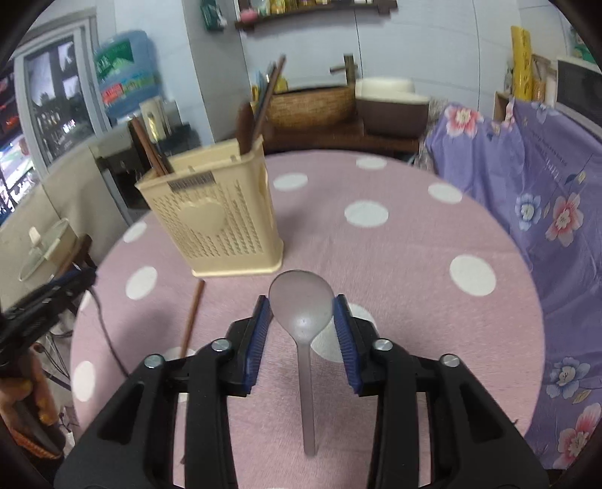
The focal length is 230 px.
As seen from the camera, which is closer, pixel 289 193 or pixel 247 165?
pixel 247 165

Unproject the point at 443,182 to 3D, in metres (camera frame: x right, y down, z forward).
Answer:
(0.292, -0.123, 0.400)

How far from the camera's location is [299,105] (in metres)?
0.660

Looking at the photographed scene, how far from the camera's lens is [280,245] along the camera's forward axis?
0.314 m

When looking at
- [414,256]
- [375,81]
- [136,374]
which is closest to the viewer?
[136,374]

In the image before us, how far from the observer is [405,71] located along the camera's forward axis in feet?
2.511

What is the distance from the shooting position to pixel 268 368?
0.657ft

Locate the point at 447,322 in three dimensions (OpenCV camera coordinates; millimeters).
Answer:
(156, 86, 201)

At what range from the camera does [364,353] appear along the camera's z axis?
2.83 inches

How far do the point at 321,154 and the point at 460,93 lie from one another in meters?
0.864

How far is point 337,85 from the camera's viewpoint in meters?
0.913

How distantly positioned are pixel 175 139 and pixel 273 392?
2.947 feet

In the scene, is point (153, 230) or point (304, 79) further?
point (304, 79)

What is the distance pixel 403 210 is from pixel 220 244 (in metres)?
0.281

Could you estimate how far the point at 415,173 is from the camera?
43.6 centimetres

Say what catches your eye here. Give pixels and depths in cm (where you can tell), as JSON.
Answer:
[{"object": "pale see-through spoon", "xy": [303, 312]}, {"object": "table", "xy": [395, 263], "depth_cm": 27.4}]

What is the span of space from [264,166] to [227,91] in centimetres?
92.9

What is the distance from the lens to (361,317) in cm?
22.9
